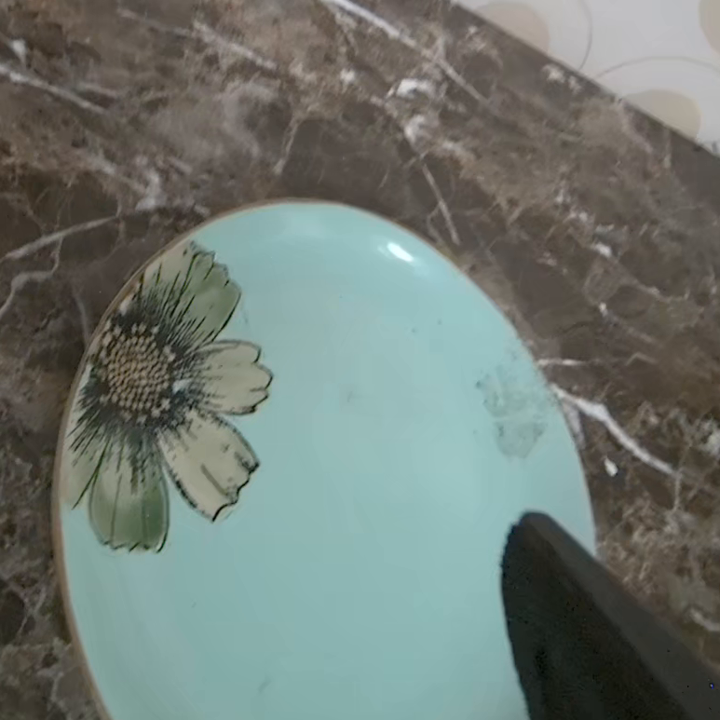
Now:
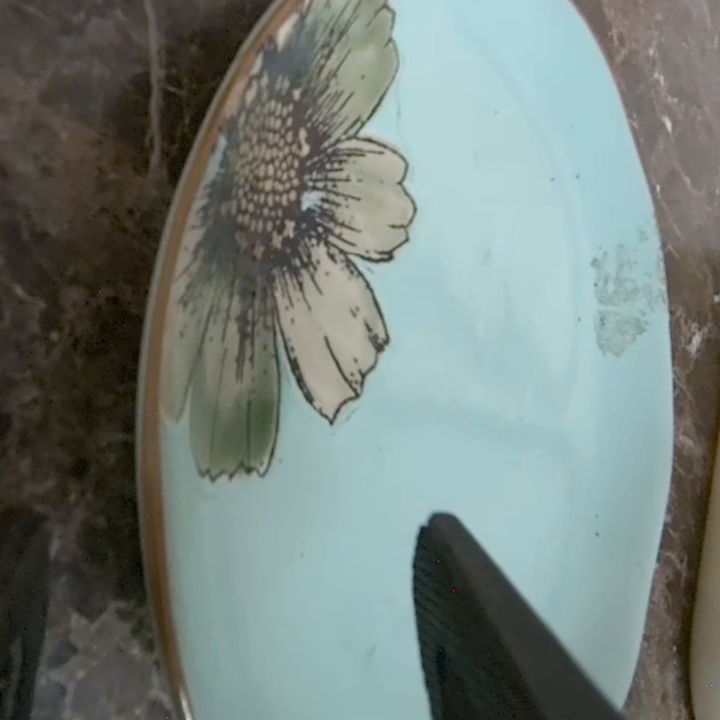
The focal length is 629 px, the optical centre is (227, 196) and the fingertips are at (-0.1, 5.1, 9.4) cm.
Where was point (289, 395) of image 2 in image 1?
[175, 502]
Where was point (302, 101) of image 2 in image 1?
[161, 332]
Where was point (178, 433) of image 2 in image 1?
[76, 516]
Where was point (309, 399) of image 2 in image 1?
[193, 505]
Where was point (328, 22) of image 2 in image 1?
[165, 289]
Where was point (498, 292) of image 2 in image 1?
[370, 420]
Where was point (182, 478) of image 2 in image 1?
[83, 543]
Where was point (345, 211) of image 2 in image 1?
[209, 387]
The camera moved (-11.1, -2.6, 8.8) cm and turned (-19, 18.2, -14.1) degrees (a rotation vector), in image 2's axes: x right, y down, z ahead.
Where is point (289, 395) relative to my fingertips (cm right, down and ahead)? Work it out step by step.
Same point in image 1: (175, 502)
Lens distortion: small
Corrected for the turn = (175, 502) rotated by (19, -18.2, 14.1) degrees = (-73, 243)
Disparity in x = -73 − 289 = -362 px
Pixels from centre = -73 − 227 = -300 px
Depth = (focal length × move right − pixels from centre × move ahead) ÷ disparity = (629 × (-11.1) − (-300) × 8.8) ÷ (-362) = (-6981.9 − (-2640)) ÷ (-362) = -4341.9 ÷ (-362) = 12.0 cm
Right of the camera ≈ 1.2 cm
Down from the camera ≈ 3.5 cm
Offset = (right, down, depth) − fingertips = (1.2, 3.5, 12.0) − (-0.1, 5.1, 9.4) = (1.3, -1.6, 2.6) cm
Between the fingers? no
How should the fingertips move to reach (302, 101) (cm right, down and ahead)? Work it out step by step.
Same point in image 1: (161, 332)
Lens distortion: small
Corrected for the turn = (161, 332) rotated by (19, -18.2, 14.1) degrees = (-61, 76)
Disparity in x = -61 − 302 = -363 px
Pixels from centre = -61 − 227 = -288 px
Depth = (focal length × move right − pixels from centre × move ahead) ÷ disparity = (629 × (-11.1) − (-288) × 8.8) ÷ (-363) = (-6981.9 − (-2534.4)) ÷ (-363) = -4447.5 ÷ (-363) = 12.3 cm
Right of the camera ≈ 1.5 cm
Down from the camera ≈ -1.7 cm
Offset = (right, down, depth) − fingertips = (1.5, -1.7, 12.3) − (-0.1, 5.1, 9.4) = (1.6, -6.8, 2.9) cm
Between the fingers? no
